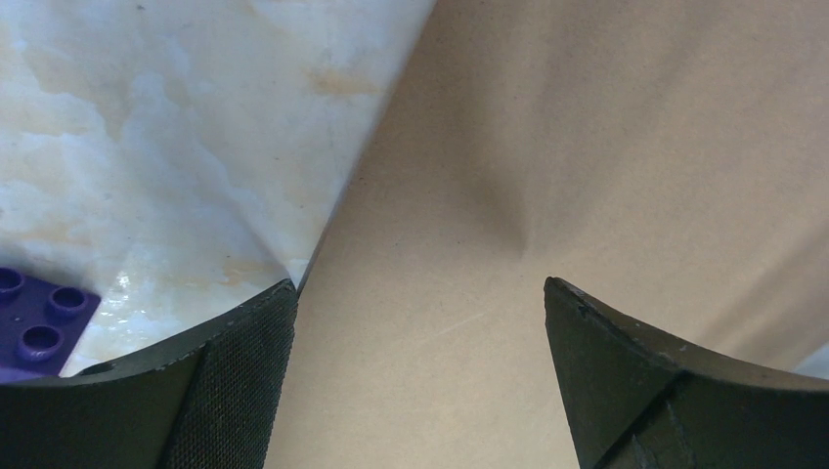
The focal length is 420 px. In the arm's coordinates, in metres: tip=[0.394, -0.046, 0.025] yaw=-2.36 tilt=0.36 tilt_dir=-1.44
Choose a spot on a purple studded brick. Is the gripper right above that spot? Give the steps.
Purple studded brick: at (39, 322)
Spot straight below the gripper: (415, 271)
Error right in the image ≈ -0.114 m
Error up in the image ≈ 0.010 m, after correcting for the viewing angle (in raw pixels, the point is below the landing spot)
Image right, in the arm's axes = (cos(yaw), sin(yaw)) = (cos(-2.36), sin(-2.36)) = (-0.710, -0.704)
Image up, in the arm's axes = (-sin(yaw), cos(yaw)) = (0.704, -0.710)
Move = error right * image right + error up * image up = -0.114 * (-0.710, -0.704) + 0.010 * (0.704, -0.710) = (0.088, 0.073) m
New position = tip + move = (0.394, -0.046) + (0.088, 0.073) = (0.482, 0.027) m
Distance to move = sqrt(0.088^2 + 0.073^2) = 0.114 m
Lined up (within 0.02 m)? 0.114 >= 0.02, so no
